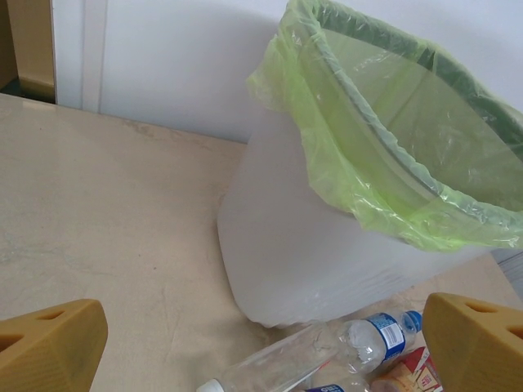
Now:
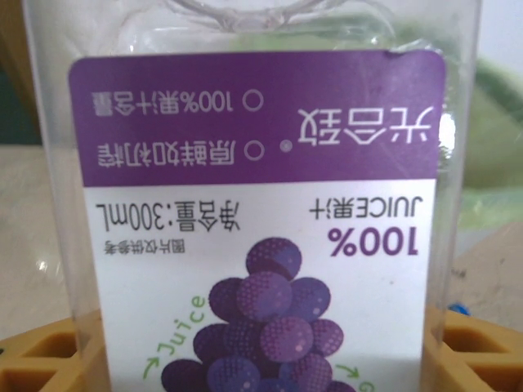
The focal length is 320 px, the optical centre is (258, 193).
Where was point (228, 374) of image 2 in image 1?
out of view
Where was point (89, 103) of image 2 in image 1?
moved
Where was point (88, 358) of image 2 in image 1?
moved
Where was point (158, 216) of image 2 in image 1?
out of view
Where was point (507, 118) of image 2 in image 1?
[508, 149]
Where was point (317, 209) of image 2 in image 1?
out of view
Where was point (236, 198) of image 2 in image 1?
out of view
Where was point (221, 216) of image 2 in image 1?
out of view
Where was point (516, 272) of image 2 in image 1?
[449, 283]
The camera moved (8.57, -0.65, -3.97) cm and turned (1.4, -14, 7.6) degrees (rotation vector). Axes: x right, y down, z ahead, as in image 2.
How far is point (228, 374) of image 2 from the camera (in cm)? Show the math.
Match in image 1: out of view, so can't triangulate
Depth by eye ≈ 5.8 cm
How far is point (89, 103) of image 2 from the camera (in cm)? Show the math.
Match in image 1: it moved, so can't triangulate
Depth by eye ≈ 5.2 cm
